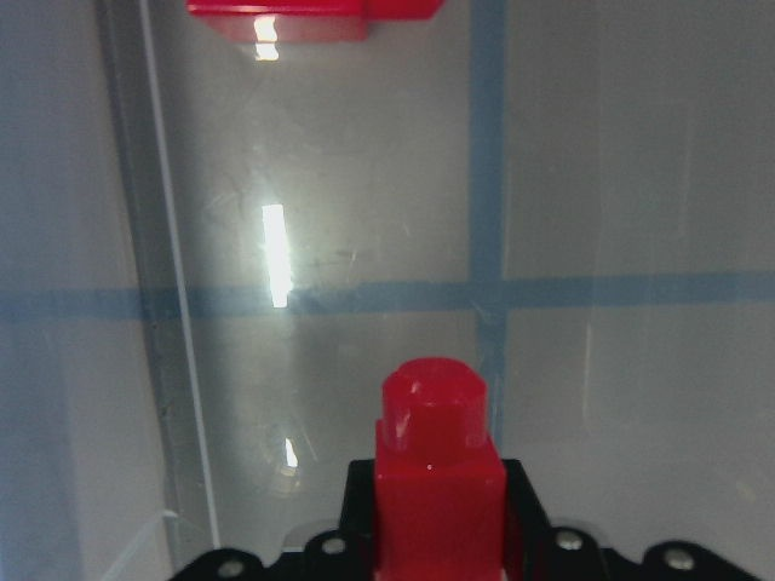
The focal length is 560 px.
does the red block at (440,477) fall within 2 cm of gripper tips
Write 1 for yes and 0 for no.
0
